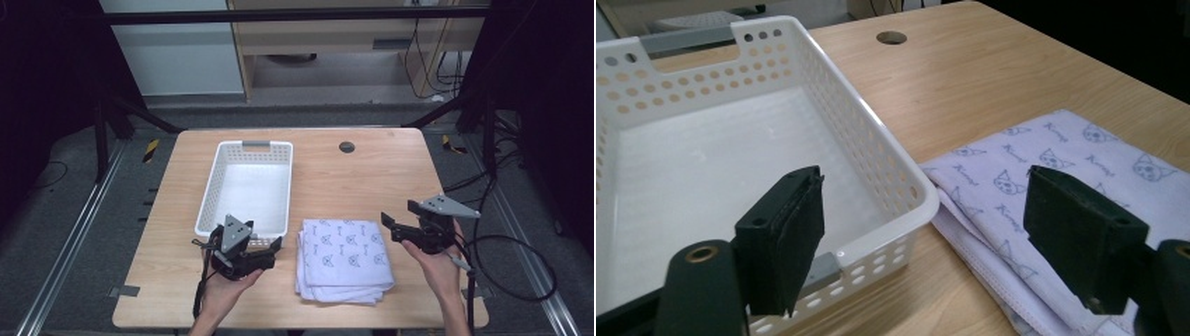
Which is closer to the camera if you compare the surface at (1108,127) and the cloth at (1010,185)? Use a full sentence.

Of the surface at (1108,127) and the cloth at (1010,185), the one in front from the camera's view is the cloth at (1010,185).

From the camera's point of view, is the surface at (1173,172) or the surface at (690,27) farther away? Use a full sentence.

Of the surface at (690,27) and the surface at (1173,172), the more remote from the camera is the surface at (690,27).

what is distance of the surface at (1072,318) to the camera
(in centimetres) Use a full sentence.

Measured from the camera, the surface at (1072,318) is 17.4 centimeters away.

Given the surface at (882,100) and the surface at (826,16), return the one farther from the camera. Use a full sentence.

Seen from the camera, of the surface at (882,100) and the surface at (826,16) the further one is the surface at (826,16).

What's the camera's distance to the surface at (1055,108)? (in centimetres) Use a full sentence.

From the viewpoint of this photo, the surface at (1055,108) is 37.3 centimeters away.

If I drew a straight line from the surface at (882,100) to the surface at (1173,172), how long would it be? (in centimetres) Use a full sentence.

The surface at (882,100) and the surface at (1173,172) are 29.2 centimeters apart.

